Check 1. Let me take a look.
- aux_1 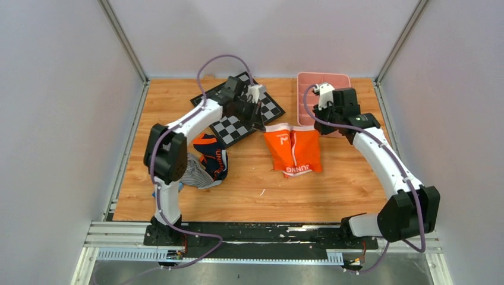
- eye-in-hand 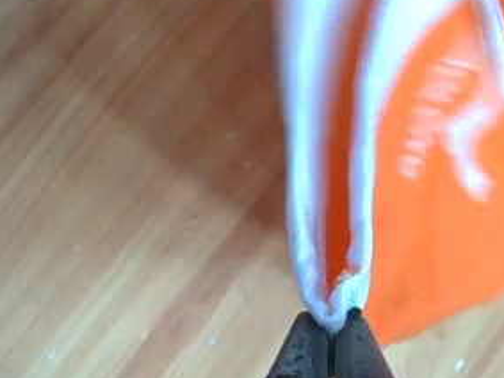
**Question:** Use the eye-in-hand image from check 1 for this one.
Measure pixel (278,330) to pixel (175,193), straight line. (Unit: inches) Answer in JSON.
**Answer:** {"value_in": 2.7}

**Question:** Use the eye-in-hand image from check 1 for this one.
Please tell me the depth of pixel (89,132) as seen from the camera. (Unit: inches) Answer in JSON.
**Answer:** {"value_in": 9.8}

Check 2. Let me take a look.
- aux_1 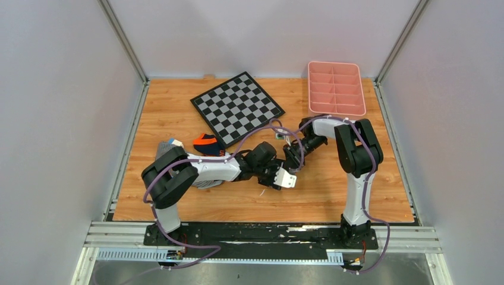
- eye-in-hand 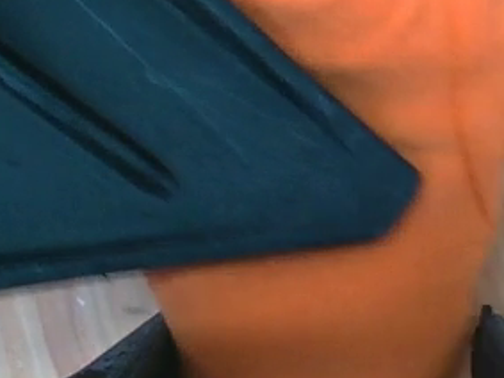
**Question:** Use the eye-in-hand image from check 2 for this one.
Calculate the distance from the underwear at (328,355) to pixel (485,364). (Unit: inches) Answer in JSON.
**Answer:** {"value_in": 1.0}

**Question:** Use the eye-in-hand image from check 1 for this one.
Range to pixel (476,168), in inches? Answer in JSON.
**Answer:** {"value_in": 7.4}

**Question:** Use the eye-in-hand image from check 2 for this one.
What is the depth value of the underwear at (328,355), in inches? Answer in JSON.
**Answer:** {"value_in": 4.8}

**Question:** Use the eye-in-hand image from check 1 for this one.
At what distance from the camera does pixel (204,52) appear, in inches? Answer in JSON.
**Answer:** {"value_in": 10.5}

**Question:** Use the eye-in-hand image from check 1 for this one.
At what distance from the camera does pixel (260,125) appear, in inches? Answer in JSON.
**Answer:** {"value_in": 11.0}

